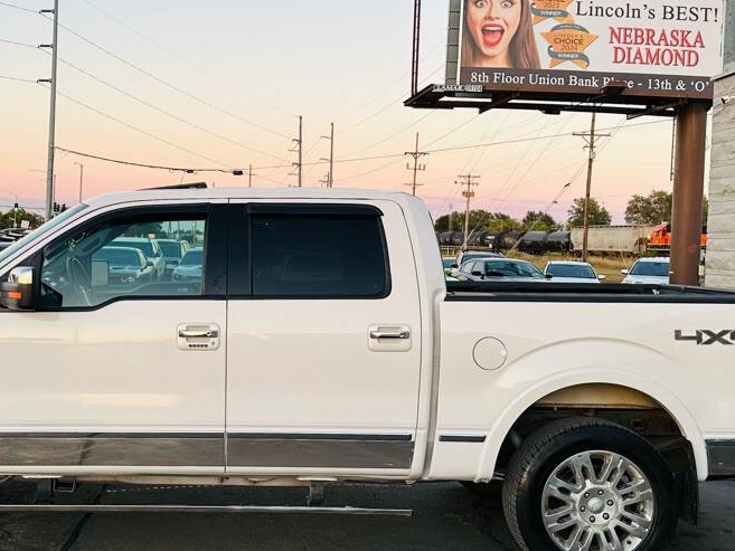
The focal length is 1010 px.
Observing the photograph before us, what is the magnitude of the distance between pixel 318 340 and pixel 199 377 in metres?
0.63

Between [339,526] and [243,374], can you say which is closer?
[243,374]

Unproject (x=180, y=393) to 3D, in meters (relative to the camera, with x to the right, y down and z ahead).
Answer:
(-0.95, 0.61, 5.11)

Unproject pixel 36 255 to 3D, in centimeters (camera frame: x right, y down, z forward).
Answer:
(-172, -10, 510)

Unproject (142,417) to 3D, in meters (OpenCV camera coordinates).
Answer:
(-1.15, 0.73, 5.09)

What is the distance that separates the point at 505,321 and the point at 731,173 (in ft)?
22.5

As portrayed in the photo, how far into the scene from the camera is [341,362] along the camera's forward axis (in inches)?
204

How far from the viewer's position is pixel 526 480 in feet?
17.4

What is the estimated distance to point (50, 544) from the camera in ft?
18.1

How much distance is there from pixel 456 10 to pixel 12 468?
50.4ft

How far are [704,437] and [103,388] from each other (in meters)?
3.09

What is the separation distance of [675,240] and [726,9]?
7.61 metres

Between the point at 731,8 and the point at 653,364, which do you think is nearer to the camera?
the point at 653,364

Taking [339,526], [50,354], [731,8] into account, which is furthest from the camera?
[731,8]

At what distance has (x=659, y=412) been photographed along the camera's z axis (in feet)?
18.9

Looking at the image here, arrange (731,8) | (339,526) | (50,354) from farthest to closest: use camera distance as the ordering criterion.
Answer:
(731,8), (339,526), (50,354)

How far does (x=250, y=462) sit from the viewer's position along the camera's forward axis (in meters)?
5.19

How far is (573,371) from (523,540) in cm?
90

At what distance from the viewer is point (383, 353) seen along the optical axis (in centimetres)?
521

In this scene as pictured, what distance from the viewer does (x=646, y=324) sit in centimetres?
545

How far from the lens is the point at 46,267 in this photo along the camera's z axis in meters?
5.12

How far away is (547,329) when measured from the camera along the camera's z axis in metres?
5.34

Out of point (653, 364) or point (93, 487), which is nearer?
point (653, 364)
